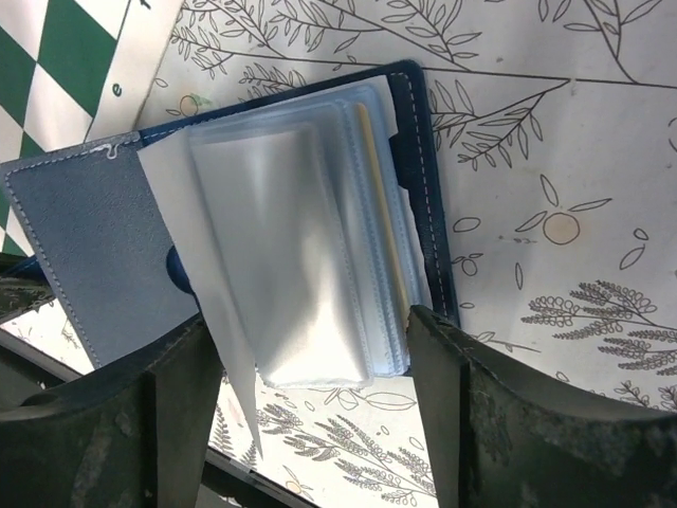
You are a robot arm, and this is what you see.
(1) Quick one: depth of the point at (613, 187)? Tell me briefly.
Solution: It's roughly 0.120 metres from the lens.
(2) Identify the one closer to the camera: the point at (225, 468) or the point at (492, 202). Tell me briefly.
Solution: Looks like the point at (492, 202).
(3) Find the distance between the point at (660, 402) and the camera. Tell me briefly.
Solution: Depth: 0.135 metres.
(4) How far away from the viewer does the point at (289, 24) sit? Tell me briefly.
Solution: The depth is 0.140 metres.
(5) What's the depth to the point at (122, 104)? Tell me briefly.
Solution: I'd say 0.178 metres.
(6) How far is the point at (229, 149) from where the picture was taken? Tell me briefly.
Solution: I'd say 0.127 metres.
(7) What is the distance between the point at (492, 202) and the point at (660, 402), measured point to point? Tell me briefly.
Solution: Around 0.076 metres.
